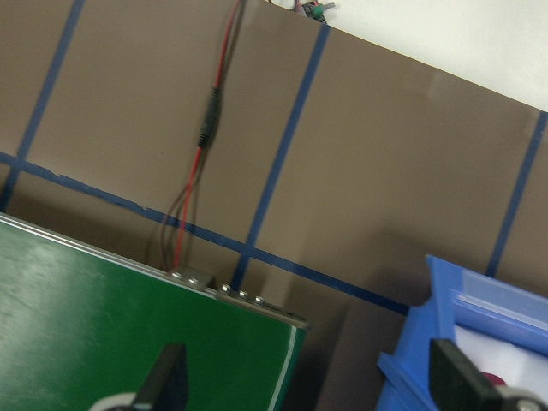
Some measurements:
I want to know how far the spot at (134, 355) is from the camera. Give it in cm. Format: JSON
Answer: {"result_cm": 30.7}
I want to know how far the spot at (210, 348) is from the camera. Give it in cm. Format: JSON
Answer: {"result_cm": 30.9}
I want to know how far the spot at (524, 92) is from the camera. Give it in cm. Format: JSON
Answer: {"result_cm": 42.8}
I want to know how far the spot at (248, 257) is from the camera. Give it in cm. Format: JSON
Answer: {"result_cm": 38.0}
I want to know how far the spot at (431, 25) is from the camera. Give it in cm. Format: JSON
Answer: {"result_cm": 43.3}
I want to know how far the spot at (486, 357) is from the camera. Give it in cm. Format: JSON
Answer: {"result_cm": 37.4}
